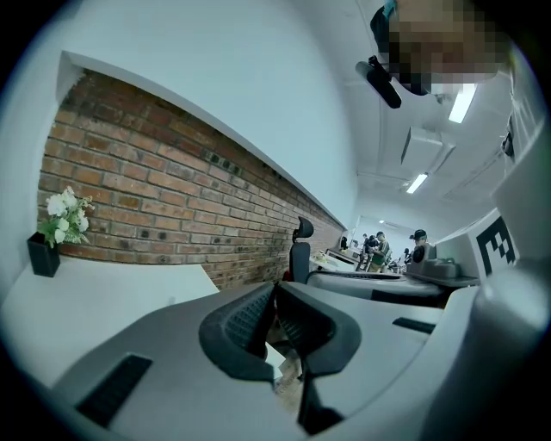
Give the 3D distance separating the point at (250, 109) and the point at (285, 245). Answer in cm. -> Roughly 123.0 cm
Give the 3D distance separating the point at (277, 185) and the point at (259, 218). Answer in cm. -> Roughly 30.6 cm
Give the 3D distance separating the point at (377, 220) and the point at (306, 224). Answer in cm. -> Roughly 451.7 cm
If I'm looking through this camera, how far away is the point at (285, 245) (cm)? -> Roughly 140.6 cm
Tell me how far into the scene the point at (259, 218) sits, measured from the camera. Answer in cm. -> Roughly 97.9 cm
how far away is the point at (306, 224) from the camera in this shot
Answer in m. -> Roughly 1.090 m
